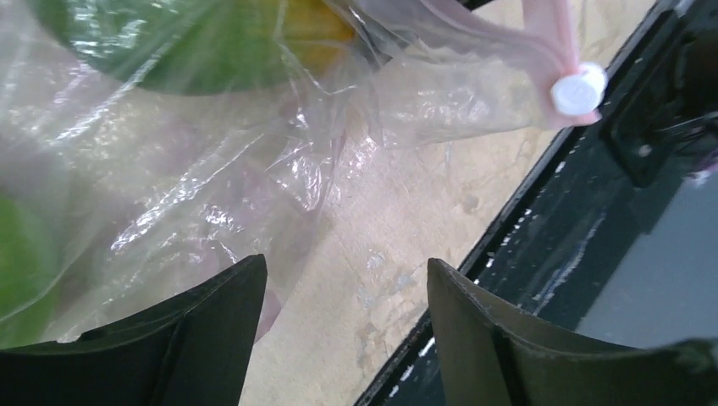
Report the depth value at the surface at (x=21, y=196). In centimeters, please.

14.7 centimeters.

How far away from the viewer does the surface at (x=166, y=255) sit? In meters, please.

0.171 meters.

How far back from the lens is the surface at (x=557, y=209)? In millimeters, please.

270 millimeters.

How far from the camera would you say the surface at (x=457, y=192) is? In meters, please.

0.237 meters.

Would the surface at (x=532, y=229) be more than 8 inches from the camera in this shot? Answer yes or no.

Yes.

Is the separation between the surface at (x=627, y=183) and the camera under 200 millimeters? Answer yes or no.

No.

